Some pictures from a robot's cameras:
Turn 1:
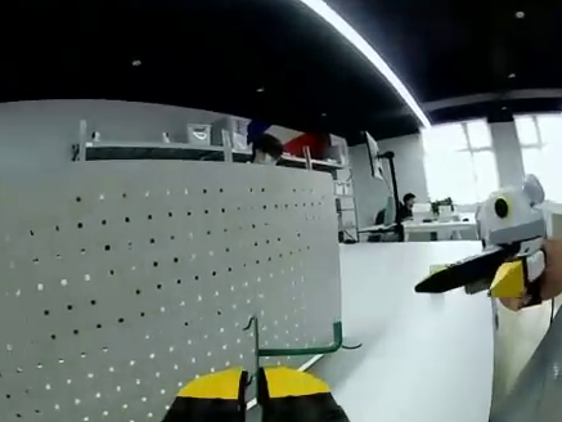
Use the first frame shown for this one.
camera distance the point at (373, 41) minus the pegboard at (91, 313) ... 242.1 centimetres
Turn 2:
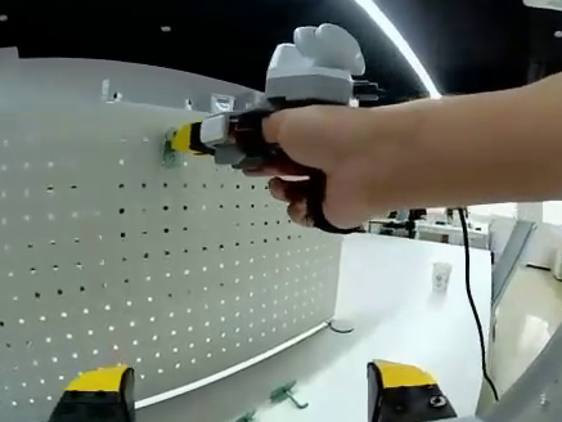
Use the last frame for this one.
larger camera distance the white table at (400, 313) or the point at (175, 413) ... The white table at (400, 313)
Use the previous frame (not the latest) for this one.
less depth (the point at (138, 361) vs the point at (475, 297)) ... The point at (138, 361)
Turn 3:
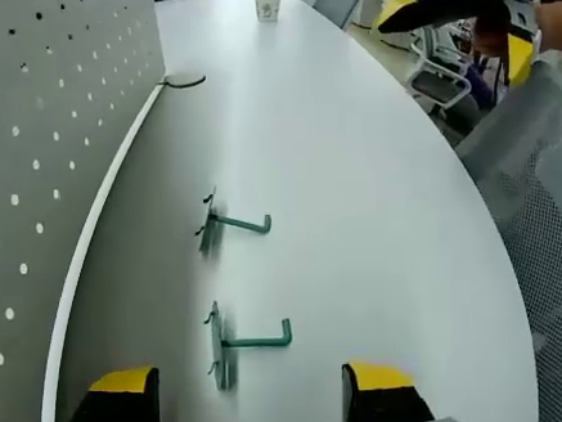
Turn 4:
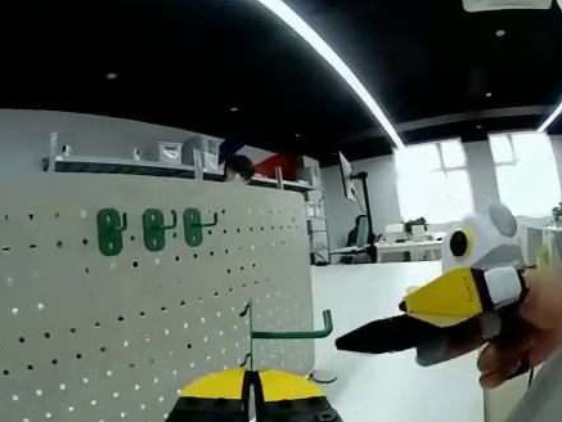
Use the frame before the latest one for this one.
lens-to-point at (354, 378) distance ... 8.6 centimetres
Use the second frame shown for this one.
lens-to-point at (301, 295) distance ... 47.4 centimetres
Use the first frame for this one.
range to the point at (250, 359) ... 35.7 centimetres
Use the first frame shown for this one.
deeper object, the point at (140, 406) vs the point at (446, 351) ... The point at (446, 351)
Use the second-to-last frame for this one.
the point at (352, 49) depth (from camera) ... 47.7 centimetres
